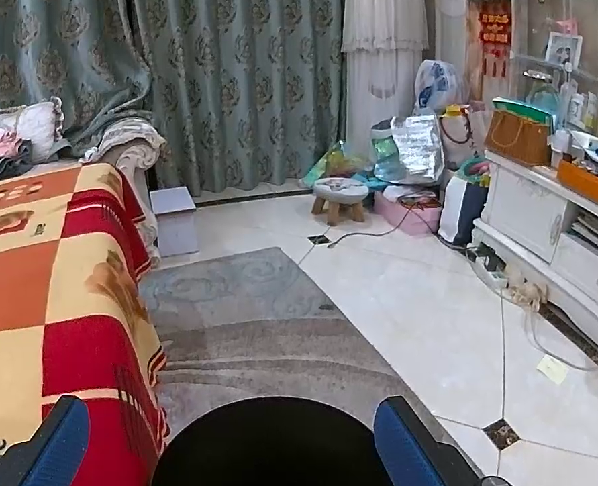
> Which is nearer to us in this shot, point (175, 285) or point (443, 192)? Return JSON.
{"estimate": "point (175, 285)"}
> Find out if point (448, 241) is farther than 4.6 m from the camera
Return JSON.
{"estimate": false}
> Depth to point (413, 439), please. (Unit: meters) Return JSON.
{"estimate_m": 0.09}
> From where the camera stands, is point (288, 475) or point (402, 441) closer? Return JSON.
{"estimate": "point (402, 441)"}
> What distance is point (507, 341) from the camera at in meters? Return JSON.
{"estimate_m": 1.21}
